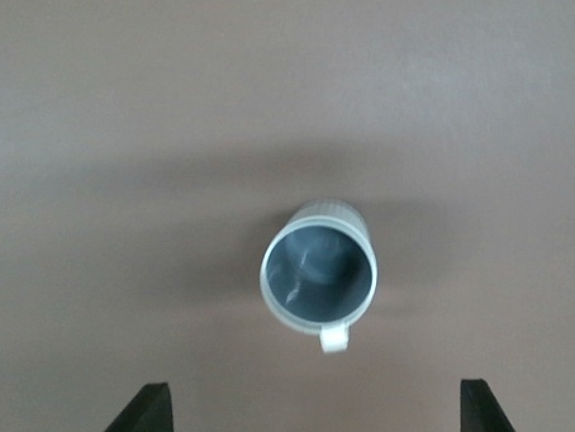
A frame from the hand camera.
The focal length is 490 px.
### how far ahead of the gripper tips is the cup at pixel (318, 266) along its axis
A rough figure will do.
11 inches.

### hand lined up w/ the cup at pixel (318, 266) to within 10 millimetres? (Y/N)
N.

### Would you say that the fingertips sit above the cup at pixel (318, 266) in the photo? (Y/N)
N.

